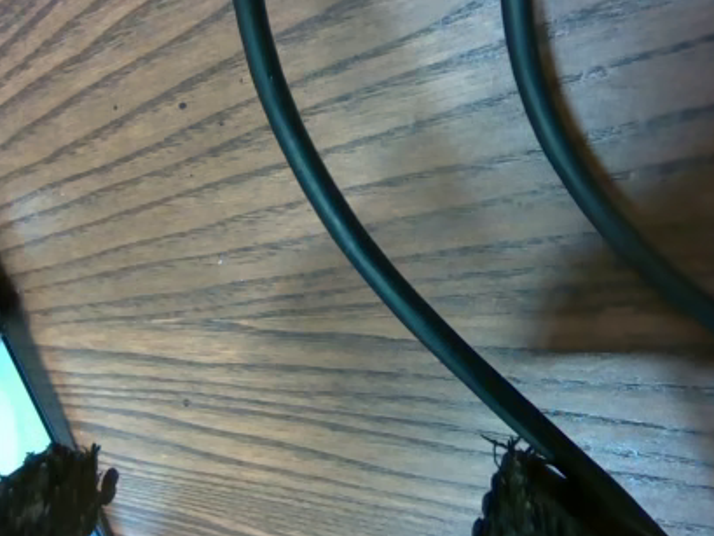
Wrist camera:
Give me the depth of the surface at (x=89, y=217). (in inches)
about 6.3in
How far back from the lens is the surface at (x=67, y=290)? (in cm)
about 17.5cm
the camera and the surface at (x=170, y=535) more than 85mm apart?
yep
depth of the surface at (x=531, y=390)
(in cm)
about 12.1cm
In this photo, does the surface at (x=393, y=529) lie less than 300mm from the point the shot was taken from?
yep
